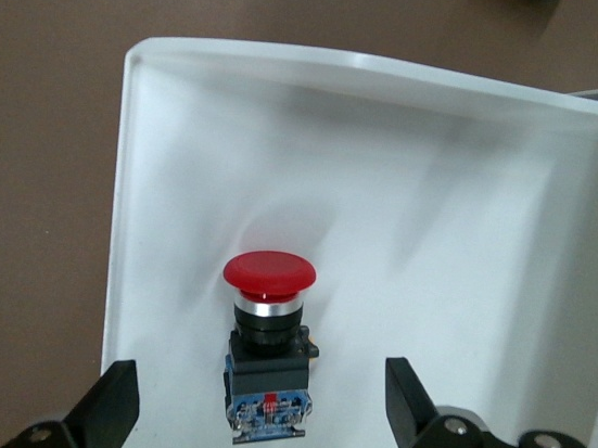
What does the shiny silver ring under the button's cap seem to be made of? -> Metal
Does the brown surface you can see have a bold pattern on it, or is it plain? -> The brown surface looks plain, with no bold pattern.
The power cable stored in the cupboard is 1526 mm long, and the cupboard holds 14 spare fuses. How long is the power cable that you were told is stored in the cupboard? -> 1526 mm
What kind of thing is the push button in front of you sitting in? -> Tray
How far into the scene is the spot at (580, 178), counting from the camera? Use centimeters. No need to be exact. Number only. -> 21
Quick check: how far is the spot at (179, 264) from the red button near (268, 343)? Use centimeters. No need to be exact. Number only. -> 5
